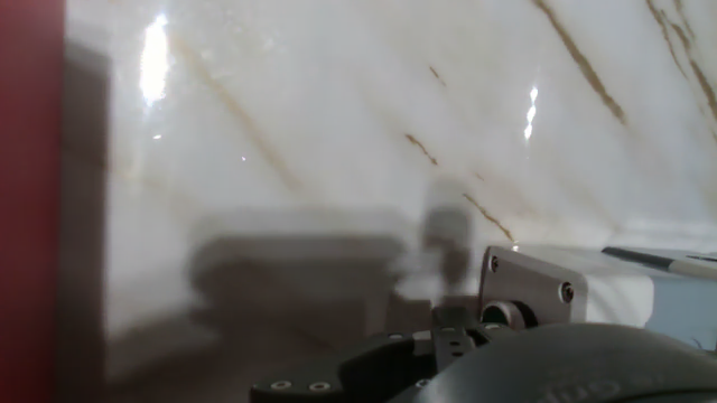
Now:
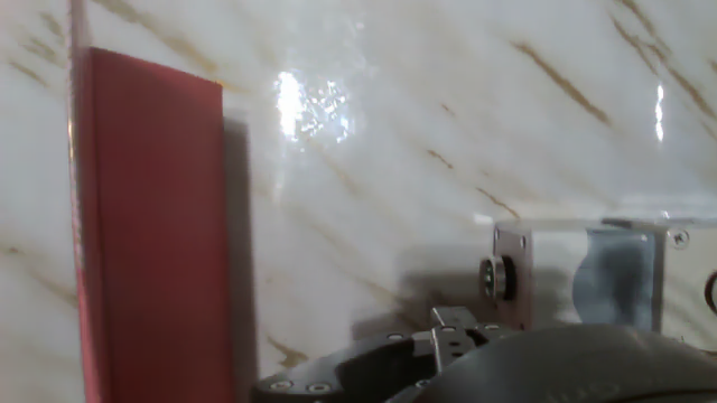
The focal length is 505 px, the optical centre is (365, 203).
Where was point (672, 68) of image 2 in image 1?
[693, 59]
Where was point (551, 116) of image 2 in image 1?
[564, 105]
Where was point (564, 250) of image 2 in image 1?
[627, 305]
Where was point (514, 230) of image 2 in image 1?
[536, 266]
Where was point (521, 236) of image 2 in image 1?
[561, 282]
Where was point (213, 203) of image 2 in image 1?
[30, 193]
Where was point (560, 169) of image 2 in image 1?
[567, 177]
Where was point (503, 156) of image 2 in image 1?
[502, 152]
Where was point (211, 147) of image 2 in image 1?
[31, 86]
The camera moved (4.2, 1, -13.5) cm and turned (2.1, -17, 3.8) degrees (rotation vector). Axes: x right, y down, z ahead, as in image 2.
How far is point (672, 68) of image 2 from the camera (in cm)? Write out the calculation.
Same point in image 1: (693, 59)
Lens distortion: small
Corrected for the turn = (693, 59) rotated by (-2.1, 17, -3.8) degrees = (945, 6)
Shift in x = 945 - 672 = 273 px
Pixels from centre = 945 - 365 = 580 px
Depth = (focal length × move right - pixels from centre × move ahead) / shift = (505 × 4.2 - 580 × (-13.5)) / 273 = (2121 - (-7830)) / 273 = 9951 / 273 = 36.5 cm
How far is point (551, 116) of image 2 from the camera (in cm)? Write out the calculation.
Same point in image 1: (564, 105)
Lens distortion: small
Corrected for the turn = (564, 105) rotated by (-2.1, 17, -3.8) degrees = (756, 87)
Shift in x = 756 - 551 = 205 px
Pixels from centre = 756 - 365 = 391 px
Depth = (focal length × move right - pixels from centre × move ahead) / shift = (505 × 4.2 - 391 × (-13.5)) / 205 = (2121 - (-5278.5)) / 205 = 7399.5 / 205 = 36.1 cm
